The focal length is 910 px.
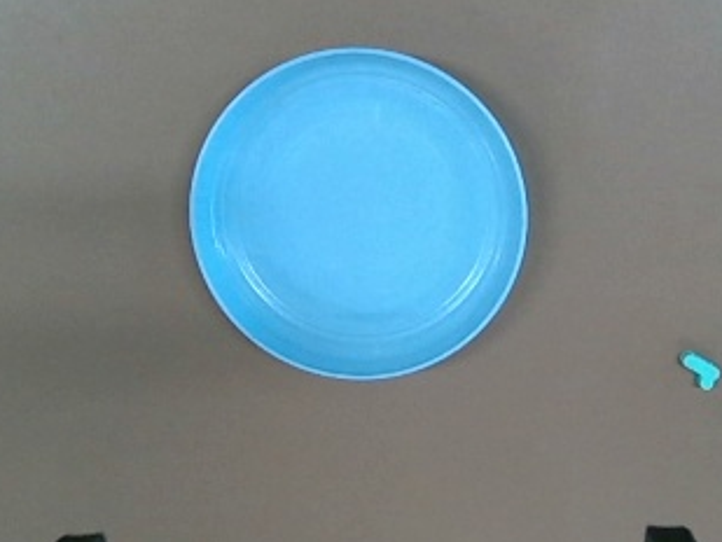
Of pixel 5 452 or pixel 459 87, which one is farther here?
pixel 5 452

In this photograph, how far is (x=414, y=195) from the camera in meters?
0.544

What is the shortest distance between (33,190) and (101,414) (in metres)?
0.149

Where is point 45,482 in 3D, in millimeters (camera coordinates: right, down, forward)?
(-205, 137, 620)

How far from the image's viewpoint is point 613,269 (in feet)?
1.802

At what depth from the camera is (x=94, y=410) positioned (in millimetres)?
604

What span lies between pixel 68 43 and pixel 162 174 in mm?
94

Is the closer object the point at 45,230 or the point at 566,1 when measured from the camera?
the point at 566,1

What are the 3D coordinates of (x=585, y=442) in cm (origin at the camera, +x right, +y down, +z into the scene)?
(14.4, 11.0, 57.8)

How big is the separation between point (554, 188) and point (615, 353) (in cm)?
11.3

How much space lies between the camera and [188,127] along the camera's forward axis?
0.553 m

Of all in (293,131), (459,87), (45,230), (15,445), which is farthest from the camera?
(15,445)

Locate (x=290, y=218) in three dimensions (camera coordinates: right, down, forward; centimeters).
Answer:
(-4.2, -3.3, 55.5)

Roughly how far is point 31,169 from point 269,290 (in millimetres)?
164

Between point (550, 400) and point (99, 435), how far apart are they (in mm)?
291

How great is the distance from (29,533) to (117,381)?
125mm

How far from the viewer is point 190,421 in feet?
1.968

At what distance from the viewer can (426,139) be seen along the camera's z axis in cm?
53.5

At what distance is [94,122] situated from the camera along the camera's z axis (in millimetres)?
558

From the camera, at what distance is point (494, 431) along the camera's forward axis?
582 mm

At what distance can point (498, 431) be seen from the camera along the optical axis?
58.2 centimetres

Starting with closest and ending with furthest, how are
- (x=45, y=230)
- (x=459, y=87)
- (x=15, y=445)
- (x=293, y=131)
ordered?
(x=459, y=87), (x=293, y=131), (x=45, y=230), (x=15, y=445)

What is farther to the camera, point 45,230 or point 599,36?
point 45,230
